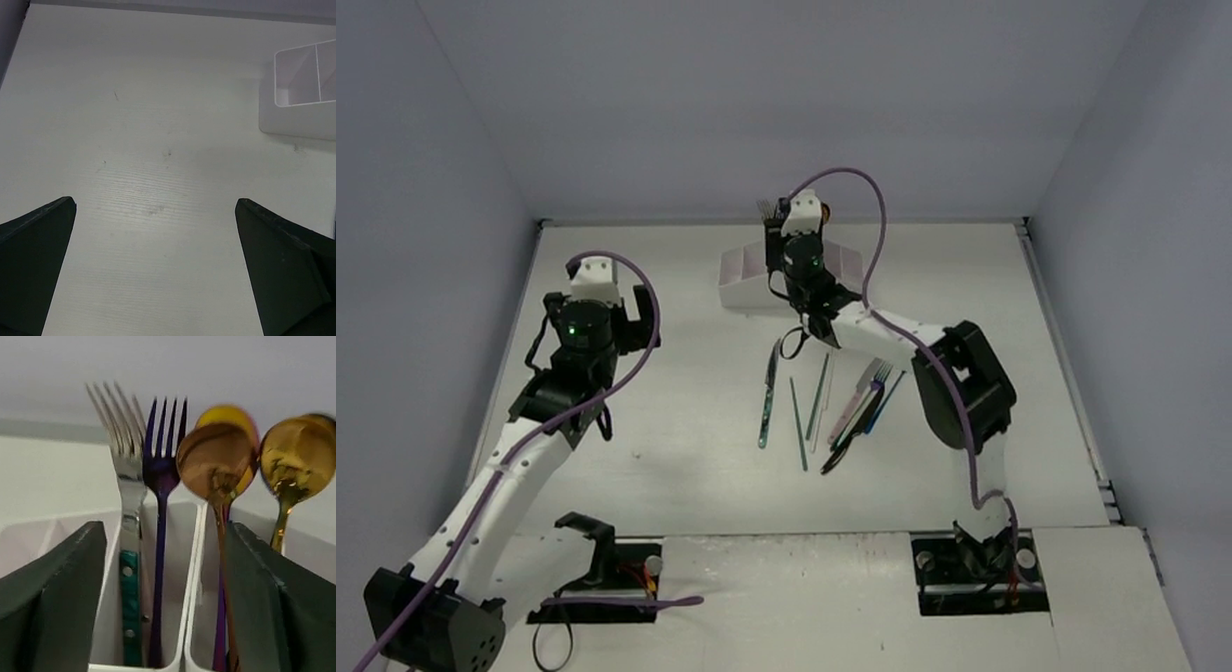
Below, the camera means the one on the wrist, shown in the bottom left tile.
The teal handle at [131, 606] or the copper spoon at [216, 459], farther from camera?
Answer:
I think the teal handle.
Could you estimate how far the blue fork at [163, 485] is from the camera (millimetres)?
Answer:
That's 240 mm.
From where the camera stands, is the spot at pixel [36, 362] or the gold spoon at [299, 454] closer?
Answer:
It looks like the gold spoon at [299, 454] is nearer.
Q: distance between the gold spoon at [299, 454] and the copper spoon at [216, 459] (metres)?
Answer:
Best guess: 0.042 m.
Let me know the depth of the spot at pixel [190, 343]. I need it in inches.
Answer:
It's roughly 14.2 in from the lens.
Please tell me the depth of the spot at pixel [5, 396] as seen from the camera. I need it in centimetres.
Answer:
44.6 cm from the camera.
